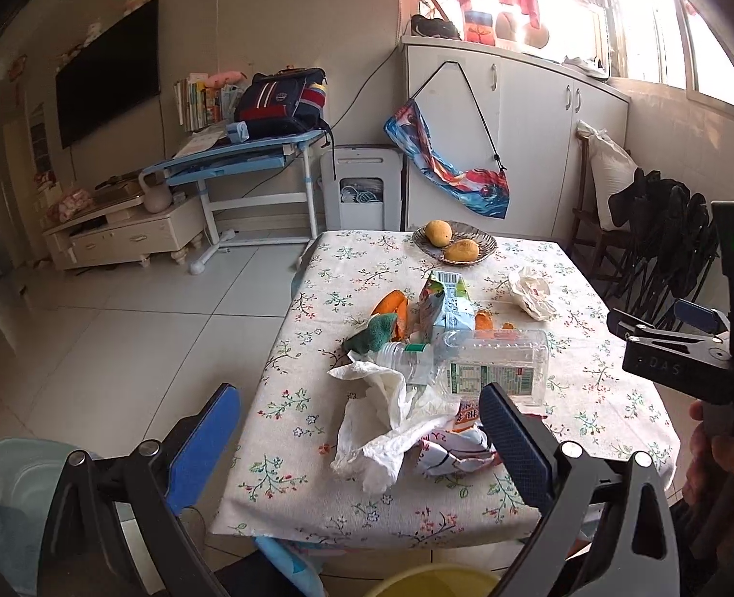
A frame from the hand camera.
If I drew a straight line from the spot at pixel column 466, row 60 to the red-and-white wrapper seen at column 456, row 447, how long would it be? Report lengths in inches.
Answer: About 52.3 inches.
So which is further, the green scrap seen at column 373, row 331 or the spot at pixel column 355, row 82?
Answer: The spot at pixel column 355, row 82.
From the camera's point of view, which is nearer: the red-and-white wrapper seen at column 456, row 447 or the spot at pixel column 466, row 60?
Answer: The red-and-white wrapper seen at column 456, row 447.
Check if the spot at pixel column 109, row 281 is closer to camera than the spot at pixel column 237, row 370.
Answer: No.
Please determine how far apart the spot at pixel column 443, row 156 and the green scrap seen at column 373, row 331 are. Report lengths in inches.
Answer: About 44.0 inches.
Of the two, the spot at pixel column 443, row 156 and the spot at pixel column 373, row 373, which is closest to the camera?
Answer: The spot at pixel column 373, row 373.
In this picture, how far from the camera is the spot at pixel column 540, row 223? Report lengths in inches.
Answer: About 51.3 inches.
need distance the spot at pixel column 355, row 82 to the spot at pixel column 109, row 281
Report lengths in inches.
Answer: About 70.2 inches.
